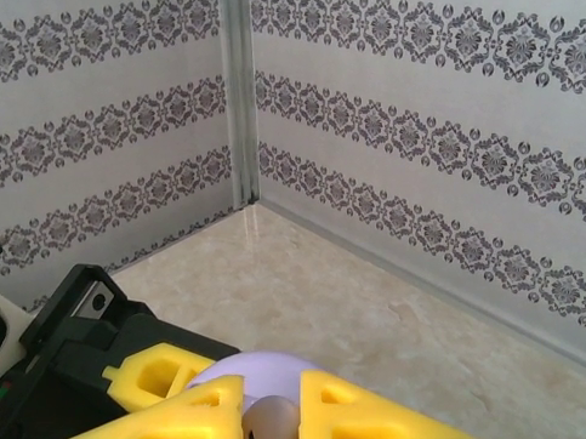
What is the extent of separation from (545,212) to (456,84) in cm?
18.4

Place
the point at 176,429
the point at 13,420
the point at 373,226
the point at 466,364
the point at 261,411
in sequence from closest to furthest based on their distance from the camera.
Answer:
the point at 176,429
the point at 261,411
the point at 13,420
the point at 466,364
the point at 373,226

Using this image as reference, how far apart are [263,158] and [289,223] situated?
0.481ft

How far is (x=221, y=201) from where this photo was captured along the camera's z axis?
0.943 m

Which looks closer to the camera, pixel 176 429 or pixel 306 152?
pixel 176 429

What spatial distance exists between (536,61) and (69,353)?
0.537 meters

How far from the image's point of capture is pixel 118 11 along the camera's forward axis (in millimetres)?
656

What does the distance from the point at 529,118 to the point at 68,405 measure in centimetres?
54.6

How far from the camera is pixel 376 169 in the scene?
72.5 centimetres

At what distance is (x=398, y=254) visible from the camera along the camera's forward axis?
761 millimetres

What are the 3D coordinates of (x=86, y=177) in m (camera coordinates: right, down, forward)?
(-0.317, -0.064, 0.717)

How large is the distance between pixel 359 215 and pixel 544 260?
28.2 centimetres

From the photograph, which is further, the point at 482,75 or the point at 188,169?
the point at 188,169

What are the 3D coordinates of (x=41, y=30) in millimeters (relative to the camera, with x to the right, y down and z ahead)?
(-323, -243, 594)

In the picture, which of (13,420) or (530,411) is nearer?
(13,420)

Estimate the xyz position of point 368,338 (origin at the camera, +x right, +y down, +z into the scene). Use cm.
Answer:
(9.6, 15.4, 62.0)

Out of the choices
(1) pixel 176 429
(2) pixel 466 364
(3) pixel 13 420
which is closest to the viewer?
(1) pixel 176 429

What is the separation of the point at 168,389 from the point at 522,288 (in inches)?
23.41

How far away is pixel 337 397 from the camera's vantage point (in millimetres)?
82

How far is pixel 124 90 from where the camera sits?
0.709 m

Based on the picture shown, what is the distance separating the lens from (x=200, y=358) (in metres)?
0.137

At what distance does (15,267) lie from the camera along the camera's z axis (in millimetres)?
687

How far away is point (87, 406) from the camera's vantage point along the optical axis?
0.147 meters
